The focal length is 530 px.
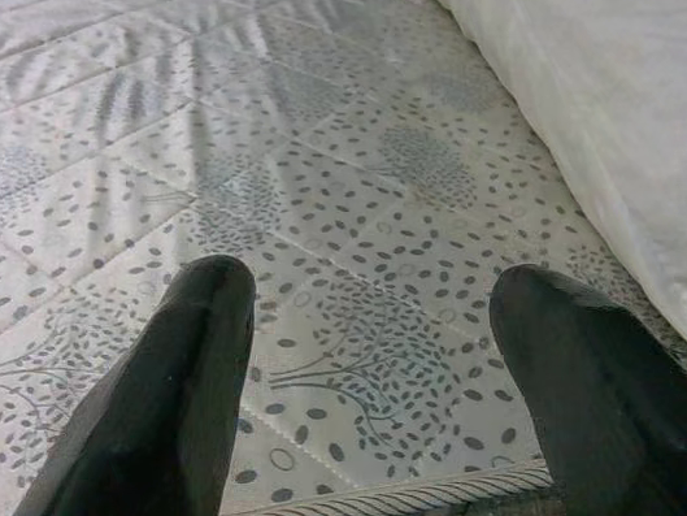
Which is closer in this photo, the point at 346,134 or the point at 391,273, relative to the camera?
the point at 391,273

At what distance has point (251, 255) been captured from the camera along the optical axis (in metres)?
0.316

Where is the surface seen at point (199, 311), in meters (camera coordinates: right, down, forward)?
(-0.022, 0.008, 0.079)

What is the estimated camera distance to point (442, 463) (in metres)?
0.234

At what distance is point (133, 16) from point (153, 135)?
0.252 m

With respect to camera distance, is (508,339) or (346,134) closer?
(508,339)

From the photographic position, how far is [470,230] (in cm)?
34.8

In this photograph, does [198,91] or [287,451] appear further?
[198,91]

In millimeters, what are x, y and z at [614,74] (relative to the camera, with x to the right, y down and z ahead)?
(167, -112, 323)

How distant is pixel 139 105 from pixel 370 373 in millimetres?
311

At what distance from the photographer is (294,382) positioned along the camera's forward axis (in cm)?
25.7

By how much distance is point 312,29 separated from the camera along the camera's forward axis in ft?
1.866

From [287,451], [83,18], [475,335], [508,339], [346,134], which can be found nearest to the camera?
[508,339]

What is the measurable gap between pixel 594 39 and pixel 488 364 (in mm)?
229

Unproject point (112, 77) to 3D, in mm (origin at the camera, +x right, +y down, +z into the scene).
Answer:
(-207, -162, 470)

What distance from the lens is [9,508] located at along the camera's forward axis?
0.213 metres

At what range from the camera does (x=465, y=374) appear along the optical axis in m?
0.266

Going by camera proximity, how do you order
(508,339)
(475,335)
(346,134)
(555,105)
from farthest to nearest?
(346,134)
(555,105)
(475,335)
(508,339)

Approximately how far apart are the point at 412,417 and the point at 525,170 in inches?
9.32

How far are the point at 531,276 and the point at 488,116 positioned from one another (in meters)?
0.397

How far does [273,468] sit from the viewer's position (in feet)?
0.751

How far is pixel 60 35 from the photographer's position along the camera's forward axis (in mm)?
530

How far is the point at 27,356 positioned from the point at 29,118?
24.2 cm
